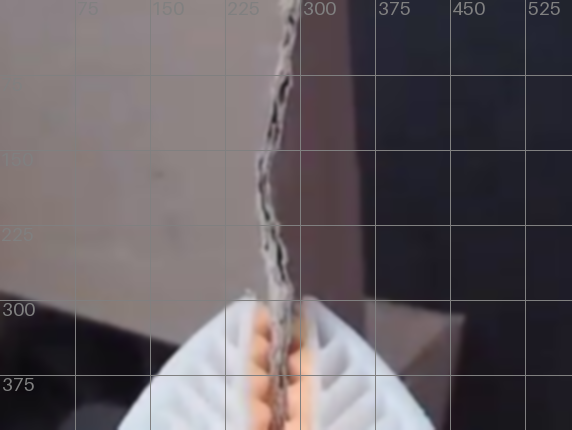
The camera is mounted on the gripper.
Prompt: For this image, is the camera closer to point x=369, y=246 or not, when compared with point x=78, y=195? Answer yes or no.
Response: No.

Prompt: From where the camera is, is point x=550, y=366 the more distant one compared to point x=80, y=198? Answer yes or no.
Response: Yes.

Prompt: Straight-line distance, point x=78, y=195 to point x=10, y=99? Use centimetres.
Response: Around 2.4cm.

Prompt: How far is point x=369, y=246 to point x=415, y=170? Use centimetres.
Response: Around 2.6cm.

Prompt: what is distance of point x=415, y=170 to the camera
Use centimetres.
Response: Around 29.6cm.

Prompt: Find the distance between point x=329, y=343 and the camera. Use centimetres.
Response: Around 13.8cm.

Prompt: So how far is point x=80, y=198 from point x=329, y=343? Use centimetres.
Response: Around 8.6cm.

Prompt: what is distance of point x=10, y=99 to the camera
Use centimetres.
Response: Around 19.4cm.

